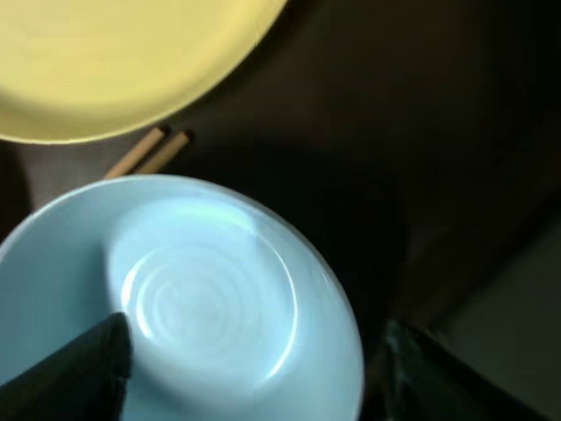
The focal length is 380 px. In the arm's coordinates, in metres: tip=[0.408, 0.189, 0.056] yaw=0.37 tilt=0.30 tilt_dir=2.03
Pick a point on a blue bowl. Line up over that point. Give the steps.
Blue bowl: at (198, 281)
Going straight down, the gripper lands at: (256, 282)
Error right in the picture ≈ -0.023 m
Error up in the picture ≈ -0.001 m
Picture right, in the arm's axes = (cos(yaw), sin(yaw)) = (cos(0.37), sin(0.37)) = (0.932, 0.362)
Picture up, in the arm's axes = (-sin(yaw), cos(yaw)) = (-0.362, 0.932)
Move = error right * picture right + error up * picture up = -0.023 * (0.932, 0.362) + (-0.001) * (-0.362, 0.932) = (-0.021, -0.009) m
Target = tip + move = (0.408, 0.189) + (-0.021, -0.009) = (0.387, 0.180) m
Length of the move = sqrt((-0.021)^2 + (-0.009)^2) = 0.023 m
Lined up to begin with (within 0.02 m)? 0.023 >= 0.02, so no
